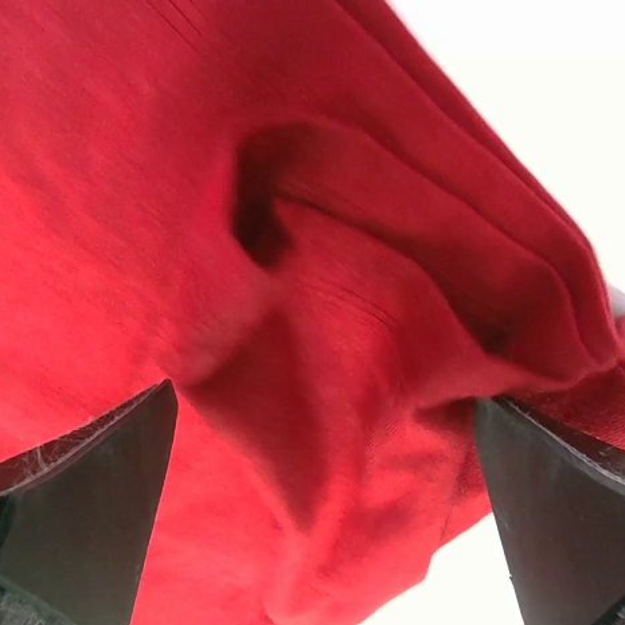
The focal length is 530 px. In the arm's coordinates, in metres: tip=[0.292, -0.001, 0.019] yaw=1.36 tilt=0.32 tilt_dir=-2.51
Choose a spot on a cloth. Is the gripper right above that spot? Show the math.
Cloth: at (241, 200)
Where the gripper would land: (324, 393)
Gap right in the image ≈ -0.021 m
Gap up in the image ≈ 0.055 m
Image right, in the arm's axes = (cos(yaw), sin(yaw)) = (cos(1.36), sin(1.36)) = (0.209, 0.978)
Image up, in the arm's axes = (-sin(yaw), cos(yaw)) = (-0.978, 0.209)
Move = gap right · image right + gap up · image up = -0.021 · (0.209, 0.978) + 0.055 · (-0.978, 0.209) = (-0.058, -0.009) m
New position = tip + move = (0.292, -0.001) + (-0.058, -0.009) = (0.234, -0.010) m
Length of the move = √((-0.058)² + (-0.009)²) = 0.059 m
Lined up (within 0.02 m)? 0.059 ≥ 0.02, so no
